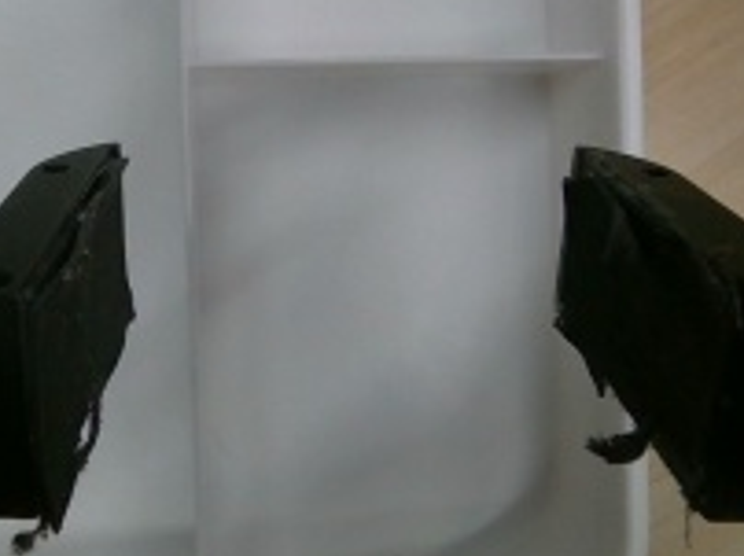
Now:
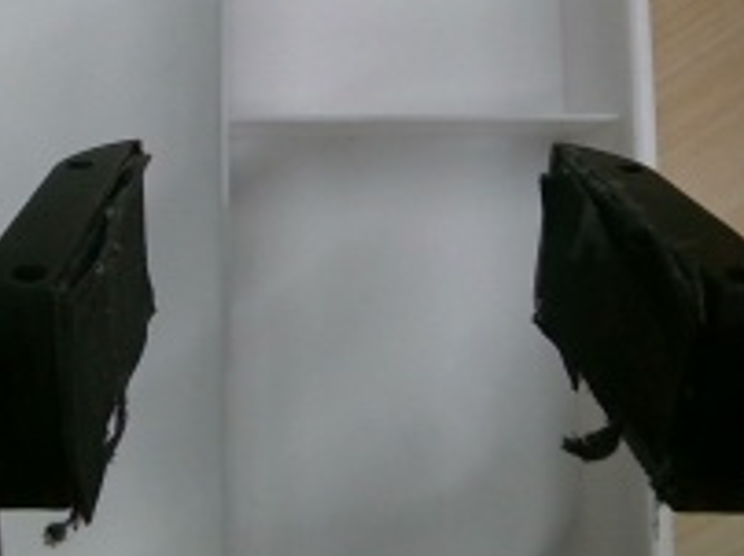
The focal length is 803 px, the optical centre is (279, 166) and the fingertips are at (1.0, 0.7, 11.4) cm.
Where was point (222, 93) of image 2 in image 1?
[183, 39]
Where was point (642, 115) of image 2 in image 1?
[629, 56]
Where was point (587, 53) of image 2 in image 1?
out of view
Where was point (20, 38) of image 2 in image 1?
out of view
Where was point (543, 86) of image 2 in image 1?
[523, 23]
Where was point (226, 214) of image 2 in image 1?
[190, 165]
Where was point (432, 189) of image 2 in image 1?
[408, 133]
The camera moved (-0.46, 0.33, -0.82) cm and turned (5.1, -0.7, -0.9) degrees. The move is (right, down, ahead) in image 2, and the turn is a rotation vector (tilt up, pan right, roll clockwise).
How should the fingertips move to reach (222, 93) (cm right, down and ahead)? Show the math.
Same point in image 1: (183, 39)
Lens distortion: small
With the camera's turn undone = (183, 39) rotated by (-5.1, 0.7, 0.9) degrees = (195, 110)
Parallax in x = 195 - 222 = -27 px
Pixels from centre = 195 - 279 = -84 px
Depth = (focal length · move right - pixels from centre · move ahead) / parallax = (803 · (-0.46) - (-84) · (-0.82)) / (-27) = (-369.38 - 68.88) / (-27) = -438.26 / (-27) = 16.2 cm
Right of the camera = (x - centre x) · depth / focal length = (222 - 279) · 16.2 / 803 = -1.1 cm
Down from the camera = (y - centre y) · depth / focal length = (93 - 166) · 16.2 / 803 = -1.5 cm
From the fingertips = (right, down, depth) - fingertips = (-1.1, -1.5, 16.2) - (1.0, 0.7, 11.4) = (-2.1, -2.2, 4.8) cm
Is that point where the fingertips would close? no
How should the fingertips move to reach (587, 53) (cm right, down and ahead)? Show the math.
Same point in image 1: out of view, so can't triangulate
Depth by eye ≈ 16.8 cm
Right of the camera = (x - centre x) · depth / focal length = (587 - 279) · 16.8 / 803 = 6.4 cm
Down from the camera = (y - centre y) · depth / focal length = (53 - 166) · 16.8 / 803 = -2.4 cm
From the fingertips = (right, down, depth) - fingertips = (6.4, -2.4, 16.8) - (1.0, 0.7, 11.4) = (5.4, -3.1, 5.4) cm
Is that point where the fingertips would close? no
